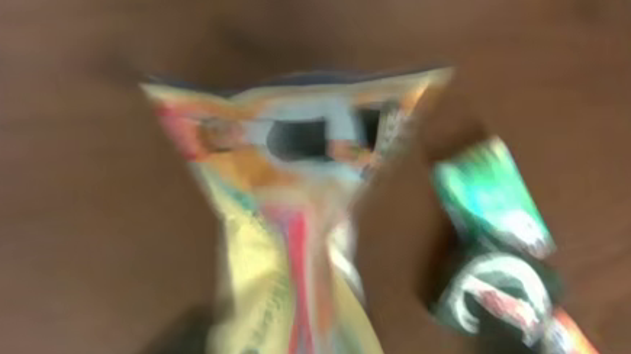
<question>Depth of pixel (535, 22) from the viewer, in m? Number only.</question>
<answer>0.389</answer>
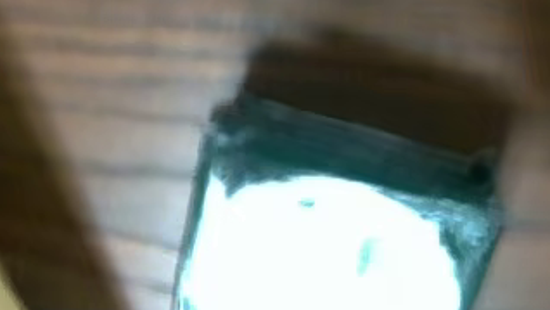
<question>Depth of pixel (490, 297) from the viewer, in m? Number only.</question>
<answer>0.136</answer>
